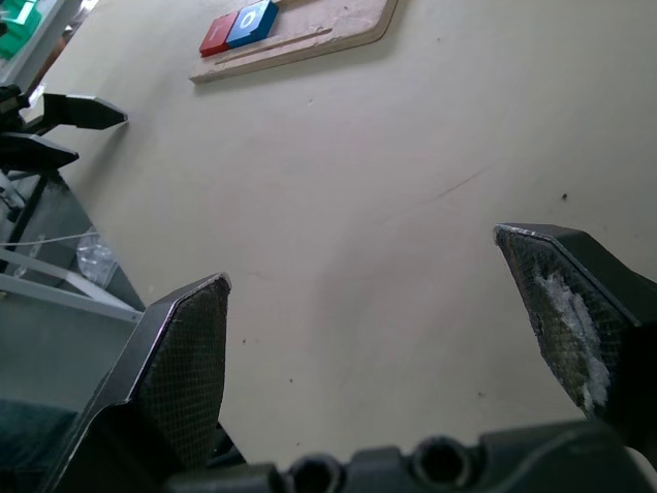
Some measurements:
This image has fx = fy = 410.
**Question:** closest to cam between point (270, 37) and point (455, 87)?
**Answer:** point (455, 87)

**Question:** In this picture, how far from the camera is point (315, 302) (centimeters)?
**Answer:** 16.2

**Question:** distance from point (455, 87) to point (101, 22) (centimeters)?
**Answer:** 56.5

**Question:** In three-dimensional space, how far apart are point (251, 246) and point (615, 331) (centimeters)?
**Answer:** 15.8

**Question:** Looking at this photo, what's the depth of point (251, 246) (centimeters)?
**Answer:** 19.6

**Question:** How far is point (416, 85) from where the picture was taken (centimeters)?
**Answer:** 17.7

